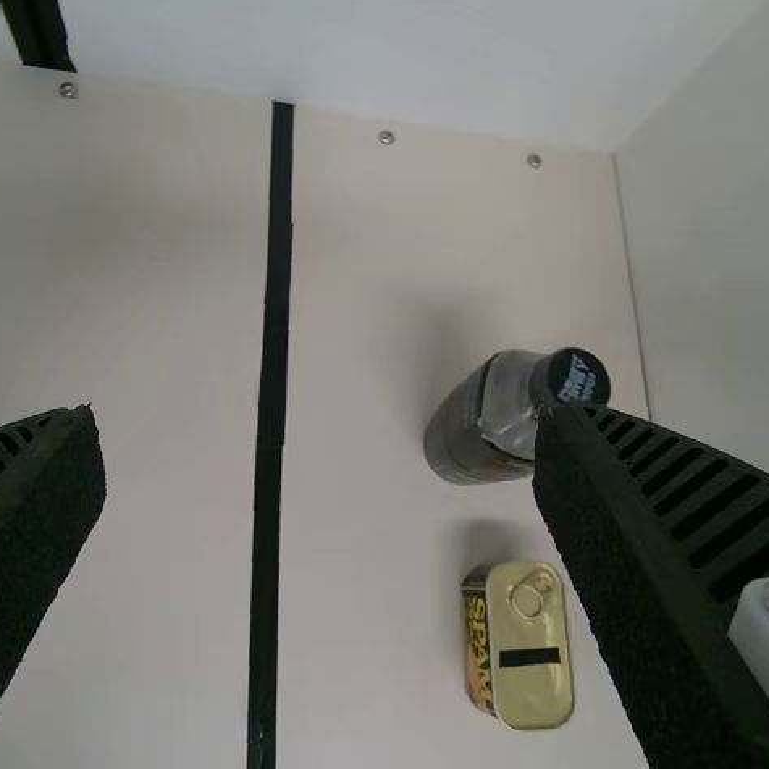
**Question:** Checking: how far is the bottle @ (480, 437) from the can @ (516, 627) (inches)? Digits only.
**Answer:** 5.2

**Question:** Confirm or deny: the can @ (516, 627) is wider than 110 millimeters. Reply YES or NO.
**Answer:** NO

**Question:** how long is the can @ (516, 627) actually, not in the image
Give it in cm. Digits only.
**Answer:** 9.8

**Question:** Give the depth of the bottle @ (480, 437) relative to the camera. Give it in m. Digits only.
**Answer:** 0.367

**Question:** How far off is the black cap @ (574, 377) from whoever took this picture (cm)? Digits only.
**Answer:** 32.8

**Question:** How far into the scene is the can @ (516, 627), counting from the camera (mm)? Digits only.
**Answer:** 403

